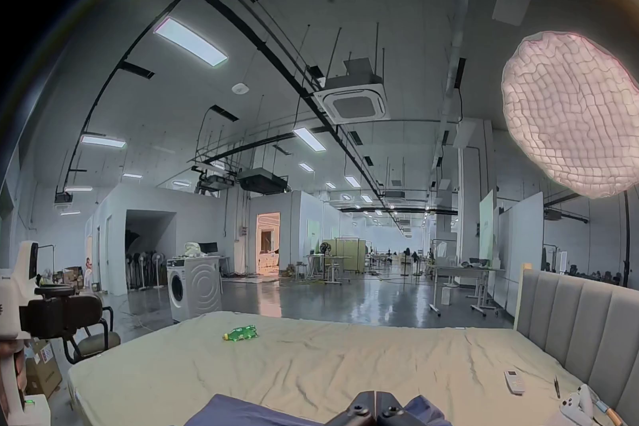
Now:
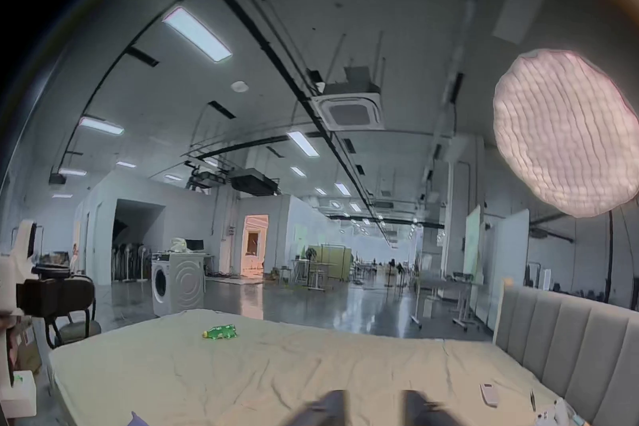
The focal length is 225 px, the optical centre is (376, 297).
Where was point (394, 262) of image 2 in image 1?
[409, 251]
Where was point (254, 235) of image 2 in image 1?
[267, 233]
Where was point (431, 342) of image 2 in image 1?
[452, 331]
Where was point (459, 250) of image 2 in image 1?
[474, 236]
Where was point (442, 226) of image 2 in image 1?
[455, 212]
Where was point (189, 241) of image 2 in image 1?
[202, 244]
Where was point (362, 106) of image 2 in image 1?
[366, 98]
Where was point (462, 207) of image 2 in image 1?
[474, 192]
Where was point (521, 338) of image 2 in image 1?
[543, 324]
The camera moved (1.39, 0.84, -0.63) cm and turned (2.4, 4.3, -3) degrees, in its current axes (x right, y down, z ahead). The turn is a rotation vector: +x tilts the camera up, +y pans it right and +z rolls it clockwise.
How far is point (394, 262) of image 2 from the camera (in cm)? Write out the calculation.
Match in image 1: (409, 251)
Lens distortion: small
Without the rotation = (409, 251) rotated by (-2.4, -4.3, 3) degrees = (394, 262)
Parallax in x = 394 - 394 = 0 px, too small to triangulate
Depth: about 750.7 cm
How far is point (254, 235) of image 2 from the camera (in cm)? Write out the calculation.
Match in image 1: (267, 233)
Lens distortion: too large to triangulate
Depth: about 714.1 cm
